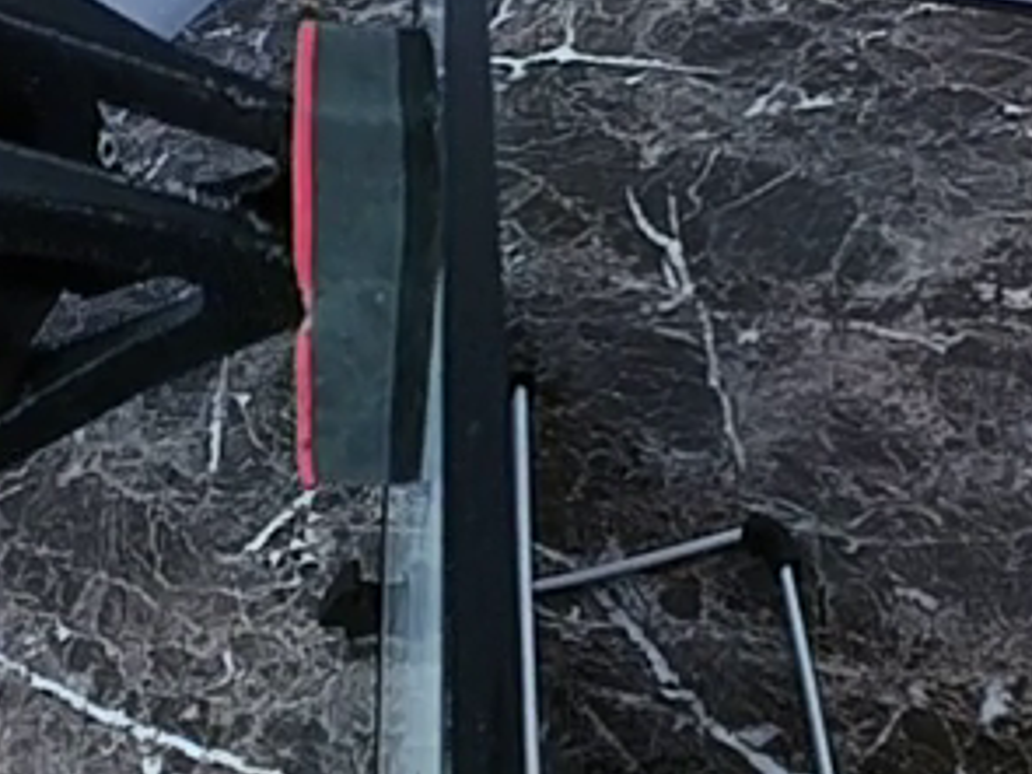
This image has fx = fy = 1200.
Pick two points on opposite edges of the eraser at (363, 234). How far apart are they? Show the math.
True size ≈ 6.7 cm
Endpoints: (363, 26), (363, 485)
Size in pixels = 485 - 26 = 459 px
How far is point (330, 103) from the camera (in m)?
0.157
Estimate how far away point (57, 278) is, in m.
0.190
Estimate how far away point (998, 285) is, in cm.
43.3
